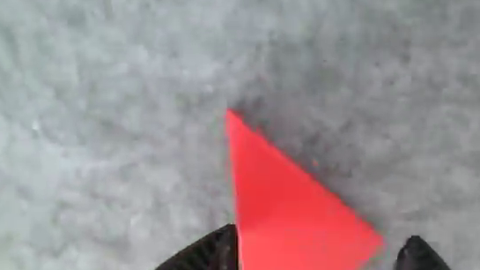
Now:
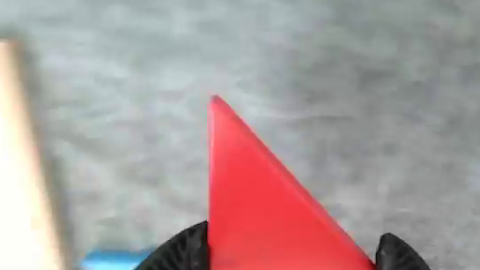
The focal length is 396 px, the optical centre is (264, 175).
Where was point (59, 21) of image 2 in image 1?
out of view
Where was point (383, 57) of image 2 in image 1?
[200, 75]
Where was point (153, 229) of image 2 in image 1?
out of view
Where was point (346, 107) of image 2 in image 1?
[172, 142]
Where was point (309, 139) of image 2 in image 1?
[137, 188]
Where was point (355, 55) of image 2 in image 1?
[164, 77]
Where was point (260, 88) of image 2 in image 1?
[57, 134]
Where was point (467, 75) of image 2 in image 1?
[309, 82]
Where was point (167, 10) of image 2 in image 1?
out of view
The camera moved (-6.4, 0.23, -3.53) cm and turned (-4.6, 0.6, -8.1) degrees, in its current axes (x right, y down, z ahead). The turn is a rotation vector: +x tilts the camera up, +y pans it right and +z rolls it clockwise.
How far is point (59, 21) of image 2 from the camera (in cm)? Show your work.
In image 1: out of view, so can't triangulate
Depth by eye ~ 15.4 cm
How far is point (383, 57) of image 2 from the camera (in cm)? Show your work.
In image 1: (200, 75)
Lens distortion: small
With the camera's turn undone = (200, 75) rotated by (4.6, -0.6, 8.1) degrees = (212, 32)
Disparity in x = 212 - 383 = -171 px
Pixels from centre = 212 - 264 = -52 px
Depth = (focal length * move right - pixels from centre * move ahead) / disparity = (396 * (-6.4) - (-52) * (-3.53)) / (-171) = (-2534.4 - 183.56) / (-171) = -2717.96 / (-171) = 15.9 cm
